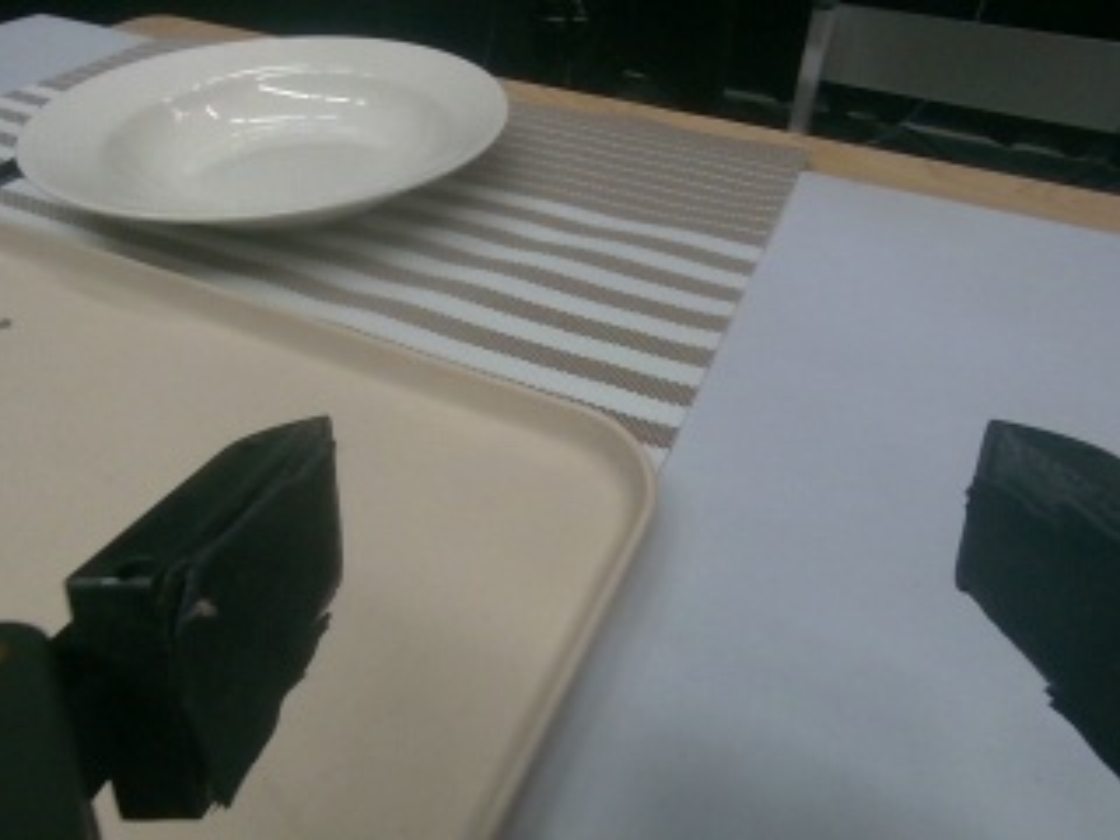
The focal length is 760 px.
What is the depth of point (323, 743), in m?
0.17
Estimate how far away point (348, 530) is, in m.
0.21
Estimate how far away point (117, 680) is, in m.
0.06
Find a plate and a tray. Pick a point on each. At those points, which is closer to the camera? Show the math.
Plate: pixel (278, 131), depth: about 39.7 cm
Tray: pixel (61, 372), depth: about 25.9 cm
Depths: 25.9 < 39.7
Closer: tray
